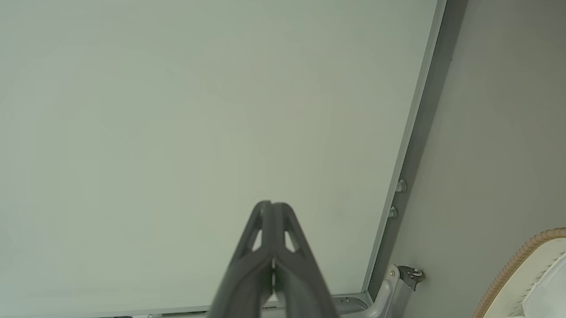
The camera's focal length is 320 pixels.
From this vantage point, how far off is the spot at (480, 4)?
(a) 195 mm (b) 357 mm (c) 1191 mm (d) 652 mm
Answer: d
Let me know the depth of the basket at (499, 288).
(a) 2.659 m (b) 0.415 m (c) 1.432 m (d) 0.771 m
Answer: b
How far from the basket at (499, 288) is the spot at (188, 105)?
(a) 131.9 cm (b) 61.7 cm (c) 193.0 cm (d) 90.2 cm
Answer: b
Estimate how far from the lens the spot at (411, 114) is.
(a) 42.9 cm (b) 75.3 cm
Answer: b
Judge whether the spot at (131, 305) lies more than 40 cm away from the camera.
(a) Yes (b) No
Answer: a
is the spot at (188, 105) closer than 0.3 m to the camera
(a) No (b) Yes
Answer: a
